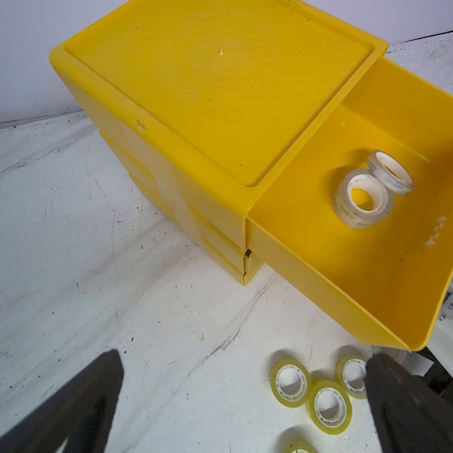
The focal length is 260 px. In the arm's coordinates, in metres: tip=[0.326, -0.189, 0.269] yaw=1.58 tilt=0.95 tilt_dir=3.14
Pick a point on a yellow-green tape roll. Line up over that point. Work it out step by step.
Yellow-green tape roll: at (289, 375)
Spot straight below the gripper: (245, 365)
Offset right in the picture ~ 0.054 m
Offset up in the picture ~ -0.009 m
Picture right, in the arm's axes = (cos(yaw), sin(yaw)) = (cos(1.58), sin(1.58)) = (-0.009, 1.000)
Picture up, in the arm's axes = (-sin(yaw), cos(yaw)) = (-1.000, -0.009)
Move = offset right * picture right + offset up * picture up = 0.054 * (-0.009, 1.000) + (-0.009) * (-1.000, -0.009) = (0.009, 0.054) m
Target = tip + move = (0.326, -0.189) + (0.009, 0.054) = (0.335, -0.135) m
Length of the move = sqrt(0.009**2 + 0.054**2) = 0.055 m
Already lined up (within 0.02 m)? 0.055 >= 0.02, so no
